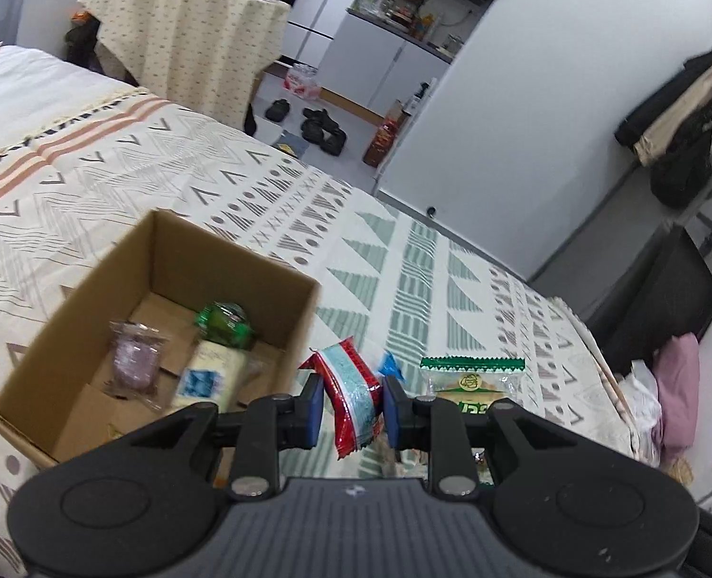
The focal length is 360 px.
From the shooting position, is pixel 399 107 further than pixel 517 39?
Yes

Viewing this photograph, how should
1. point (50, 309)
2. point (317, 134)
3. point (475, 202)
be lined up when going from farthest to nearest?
1. point (317, 134)
2. point (475, 202)
3. point (50, 309)

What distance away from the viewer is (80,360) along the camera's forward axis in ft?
0.619

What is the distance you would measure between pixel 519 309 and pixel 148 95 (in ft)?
2.720

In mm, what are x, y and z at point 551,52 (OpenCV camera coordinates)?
(800, -976, 1039)

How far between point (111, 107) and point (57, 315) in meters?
0.553

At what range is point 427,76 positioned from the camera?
7.062 ft

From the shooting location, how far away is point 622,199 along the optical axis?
1.198 metres

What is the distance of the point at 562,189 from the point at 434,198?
62.0 cm

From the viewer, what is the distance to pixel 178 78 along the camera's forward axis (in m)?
0.640

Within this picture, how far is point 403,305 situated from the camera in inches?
18.27

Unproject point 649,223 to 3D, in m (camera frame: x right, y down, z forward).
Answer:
(1.141, -0.264, 1.000)

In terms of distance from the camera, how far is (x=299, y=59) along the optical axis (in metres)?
2.635

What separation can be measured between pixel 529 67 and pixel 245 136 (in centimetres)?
123.2

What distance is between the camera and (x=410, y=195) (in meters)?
1.618

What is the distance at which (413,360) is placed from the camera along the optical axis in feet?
1.307

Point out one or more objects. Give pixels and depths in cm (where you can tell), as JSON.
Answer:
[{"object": "white wall", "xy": [500, 123], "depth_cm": 130.2}, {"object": "white bar", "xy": [210, 373], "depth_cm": 23.4}, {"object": "dark chair", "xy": [660, 289]}, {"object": "green packet", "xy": [224, 321], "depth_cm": 25.9}, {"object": "open cardboard box", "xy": [167, 247], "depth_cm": 25.5}]

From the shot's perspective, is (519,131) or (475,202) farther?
(475,202)
